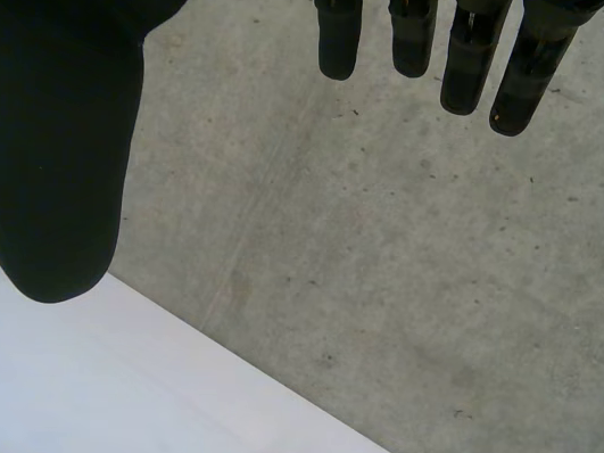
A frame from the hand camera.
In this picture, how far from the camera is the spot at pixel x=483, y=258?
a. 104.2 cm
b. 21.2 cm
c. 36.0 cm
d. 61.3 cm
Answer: d
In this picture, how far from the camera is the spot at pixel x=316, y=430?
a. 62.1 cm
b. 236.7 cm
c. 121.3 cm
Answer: a
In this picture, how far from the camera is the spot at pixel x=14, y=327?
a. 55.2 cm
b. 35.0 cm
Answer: a
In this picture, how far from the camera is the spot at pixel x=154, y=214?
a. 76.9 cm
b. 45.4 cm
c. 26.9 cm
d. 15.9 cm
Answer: a
